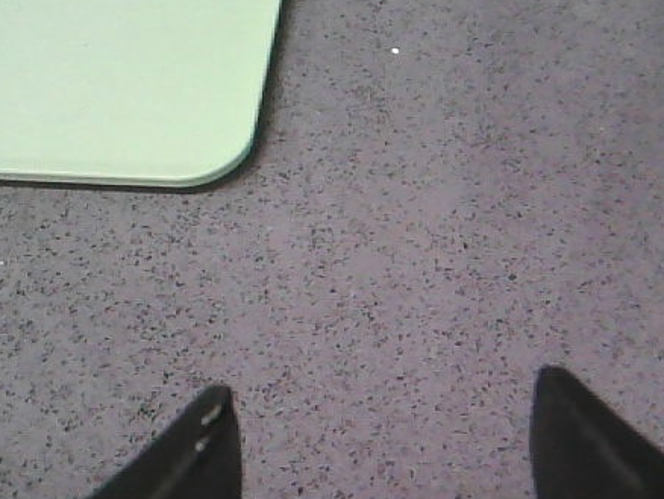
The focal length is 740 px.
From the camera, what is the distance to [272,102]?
1.342 ft

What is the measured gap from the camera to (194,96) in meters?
0.411

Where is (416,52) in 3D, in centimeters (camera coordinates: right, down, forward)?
(4.9, -11.5, 42.9)

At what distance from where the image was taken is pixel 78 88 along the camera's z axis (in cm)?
41.7

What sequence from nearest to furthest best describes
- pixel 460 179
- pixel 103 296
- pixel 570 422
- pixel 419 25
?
pixel 570 422 → pixel 103 296 → pixel 460 179 → pixel 419 25

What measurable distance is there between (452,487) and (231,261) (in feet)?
0.463

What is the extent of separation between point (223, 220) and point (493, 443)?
6.40 inches

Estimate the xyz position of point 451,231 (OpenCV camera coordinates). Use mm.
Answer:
(57, -9, 354)

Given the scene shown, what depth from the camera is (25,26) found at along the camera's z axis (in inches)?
17.69

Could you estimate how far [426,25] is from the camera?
1.455 feet

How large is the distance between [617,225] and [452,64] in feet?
0.447

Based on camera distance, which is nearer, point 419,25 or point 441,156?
point 441,156

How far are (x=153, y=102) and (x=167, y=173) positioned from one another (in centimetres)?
5.9

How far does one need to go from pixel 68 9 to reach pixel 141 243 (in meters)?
0.186

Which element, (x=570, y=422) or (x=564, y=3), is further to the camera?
(x=564, y=3)

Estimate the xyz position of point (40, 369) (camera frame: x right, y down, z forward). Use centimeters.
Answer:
(-12.1, 5.0, 32.3)

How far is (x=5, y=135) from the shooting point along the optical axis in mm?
398

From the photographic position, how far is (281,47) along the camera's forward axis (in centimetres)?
43.5

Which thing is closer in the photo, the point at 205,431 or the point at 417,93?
the point at 205,431

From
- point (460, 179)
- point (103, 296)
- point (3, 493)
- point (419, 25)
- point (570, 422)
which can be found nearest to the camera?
point (570, 422)

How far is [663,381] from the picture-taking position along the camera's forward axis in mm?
305

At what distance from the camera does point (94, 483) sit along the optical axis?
29.4 centimetres
